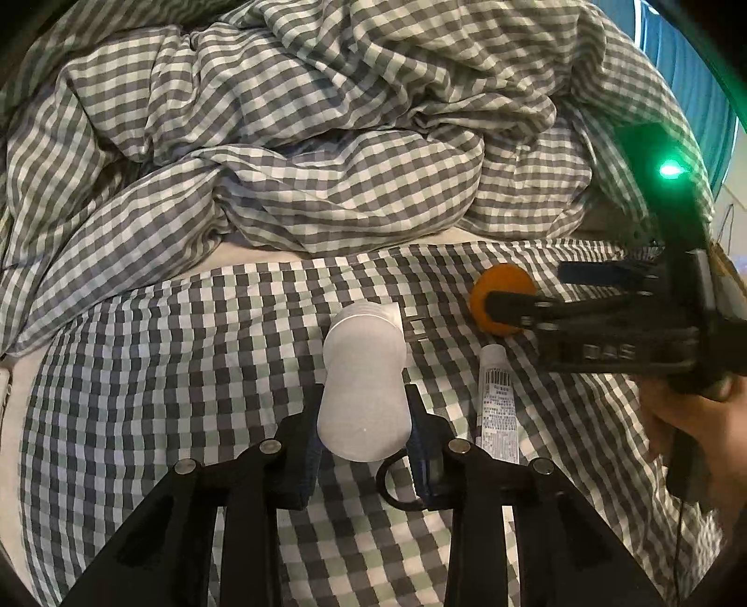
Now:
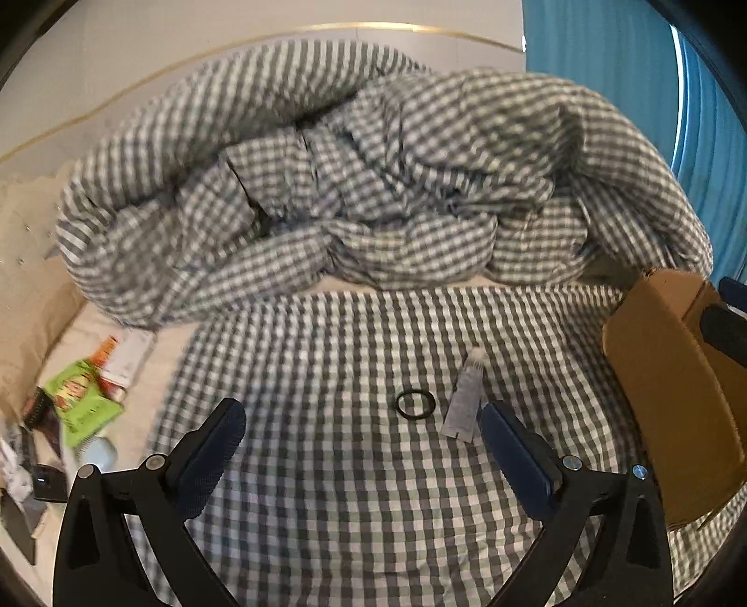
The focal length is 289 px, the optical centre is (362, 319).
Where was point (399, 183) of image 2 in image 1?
[339, 75]
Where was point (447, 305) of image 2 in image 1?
[424, 273]
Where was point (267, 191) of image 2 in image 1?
[123, 116]
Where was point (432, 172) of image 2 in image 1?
[398, 54]
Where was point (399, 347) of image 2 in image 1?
hidden
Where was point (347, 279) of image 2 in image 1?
[252, 244]
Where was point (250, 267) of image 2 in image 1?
[93, 244]
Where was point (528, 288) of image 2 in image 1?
[527, 244]
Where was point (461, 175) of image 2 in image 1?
[442, 67]
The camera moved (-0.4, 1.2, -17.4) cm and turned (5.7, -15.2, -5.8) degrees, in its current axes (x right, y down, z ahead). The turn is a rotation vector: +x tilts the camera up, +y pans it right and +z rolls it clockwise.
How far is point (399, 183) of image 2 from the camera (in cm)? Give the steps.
In image 1: (339, 75)
Lens distortion: too large to triangulate
Depth ≈ 34.4 cm
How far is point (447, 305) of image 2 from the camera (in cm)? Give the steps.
In image 1: (424, 273)
Lens distortion: small
Without the rotation = (424, 273) rotated by (-5.7, 15.2, 5.8) degrees = (513, 310)
Shift in x = 513 - 447 = 66 px
Pixels from centre = 513 - 362 = 151 px
Depth = (focal length · move right - pixels from centre · move ahead) / shift = (289 · (-0.4) - 151 · (-17.4)) / 66 = (-115.6 - (-2627.4)) / 66 = 2511.8 / 66 = 38.1 cm
